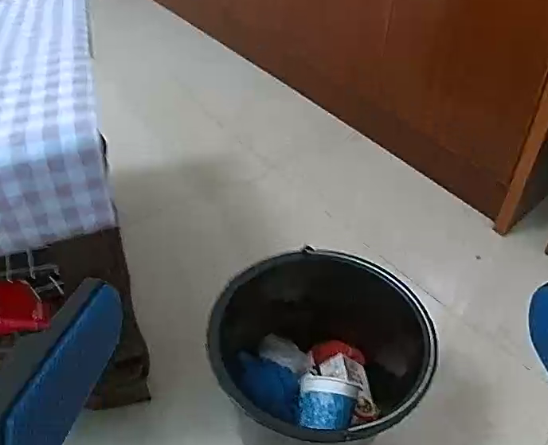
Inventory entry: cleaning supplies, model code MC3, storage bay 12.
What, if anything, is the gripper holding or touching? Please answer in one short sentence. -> The gripper does not appear to be holding or touching anything.
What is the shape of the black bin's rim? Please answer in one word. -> Round
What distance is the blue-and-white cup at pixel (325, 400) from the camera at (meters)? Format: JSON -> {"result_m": 0.523}
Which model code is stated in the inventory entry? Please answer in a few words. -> Model code MC3
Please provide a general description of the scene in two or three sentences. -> A black bin containing discarded items, including a blue-and-white cup and some crumpled material, stands on a pale tiled floor. A blue-and-white checked cloth is visible on the left, and brown wooden furniture stands in the background. Blue parts of the gripper appear at the left and right edges of the view.
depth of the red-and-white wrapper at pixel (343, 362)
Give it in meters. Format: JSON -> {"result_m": 0.611}
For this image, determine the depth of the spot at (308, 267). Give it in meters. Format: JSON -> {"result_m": 0.590}
